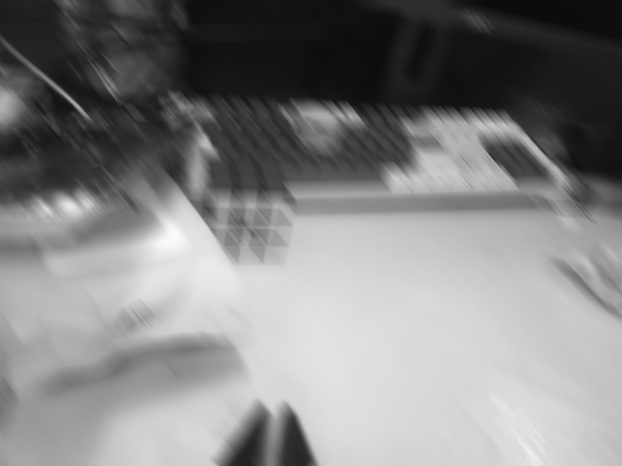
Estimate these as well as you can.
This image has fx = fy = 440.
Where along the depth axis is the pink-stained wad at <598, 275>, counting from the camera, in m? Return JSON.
{"result_m": 0.43}
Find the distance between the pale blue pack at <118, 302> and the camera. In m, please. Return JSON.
{"result_m": 0.23}
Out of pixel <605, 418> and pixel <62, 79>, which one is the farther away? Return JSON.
{"result": "pixel <62, 79>"}
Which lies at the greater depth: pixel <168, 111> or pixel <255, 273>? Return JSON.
{"result": "pixel <168, 111>"}
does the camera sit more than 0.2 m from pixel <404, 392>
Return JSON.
{"result": true}
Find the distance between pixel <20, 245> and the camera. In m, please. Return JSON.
{"result_m": 0.24}
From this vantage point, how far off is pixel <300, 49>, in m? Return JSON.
{"result_m": 0.55}
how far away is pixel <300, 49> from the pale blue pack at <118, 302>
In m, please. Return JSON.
{"result_m": 0.42}
